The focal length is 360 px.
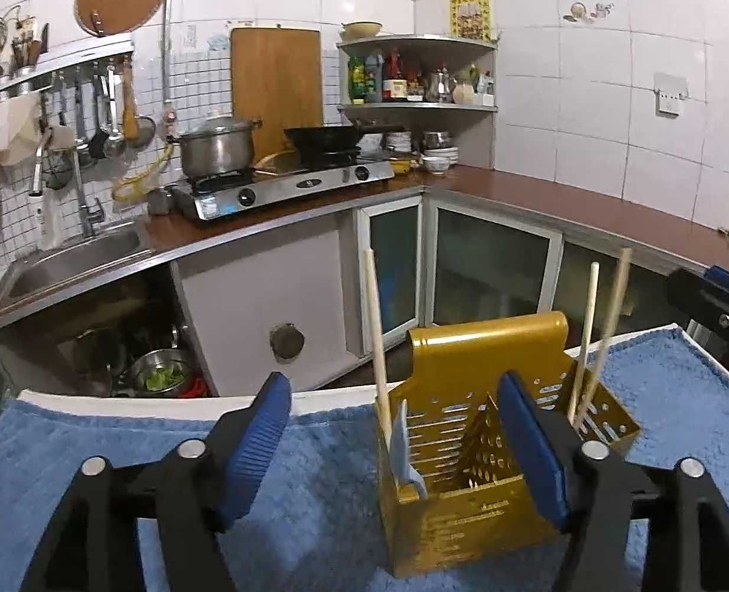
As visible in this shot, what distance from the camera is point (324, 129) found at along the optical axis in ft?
3.838

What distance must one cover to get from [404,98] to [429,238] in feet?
2.254

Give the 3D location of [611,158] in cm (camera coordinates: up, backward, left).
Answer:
(56.8, -117.9, -100.9)

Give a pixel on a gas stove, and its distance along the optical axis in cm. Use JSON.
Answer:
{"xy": [286, 187], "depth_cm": 103.4}

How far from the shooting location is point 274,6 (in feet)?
3.827

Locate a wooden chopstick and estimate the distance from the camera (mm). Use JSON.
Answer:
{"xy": [376, 341], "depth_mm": 199}

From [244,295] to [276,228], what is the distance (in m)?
0.222

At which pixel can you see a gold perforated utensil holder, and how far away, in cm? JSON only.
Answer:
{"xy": [469, 477], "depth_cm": 26.1}

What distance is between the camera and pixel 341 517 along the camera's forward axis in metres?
0.258

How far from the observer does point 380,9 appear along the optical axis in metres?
1.480

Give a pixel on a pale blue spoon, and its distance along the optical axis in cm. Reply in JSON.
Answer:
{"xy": [400, 456], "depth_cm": 15.3}

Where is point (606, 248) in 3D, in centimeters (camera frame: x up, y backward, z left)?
(12.8, -84.2, -66.3)

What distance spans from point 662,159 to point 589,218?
22.15 inches

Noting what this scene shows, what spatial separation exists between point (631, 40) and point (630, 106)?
0.296 metres

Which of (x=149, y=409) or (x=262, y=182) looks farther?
(x=262, y=182)

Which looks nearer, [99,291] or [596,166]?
[99,291]

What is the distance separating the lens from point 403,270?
1416 millimetres

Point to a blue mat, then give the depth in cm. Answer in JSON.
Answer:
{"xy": [304, 559], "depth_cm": 22.3}

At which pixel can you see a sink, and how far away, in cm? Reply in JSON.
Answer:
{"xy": [80, 252], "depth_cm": 85.0}

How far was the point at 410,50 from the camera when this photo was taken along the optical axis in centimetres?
142.5

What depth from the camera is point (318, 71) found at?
141.8 centimetres

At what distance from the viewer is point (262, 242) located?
1032mm

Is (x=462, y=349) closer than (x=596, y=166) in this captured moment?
Yes
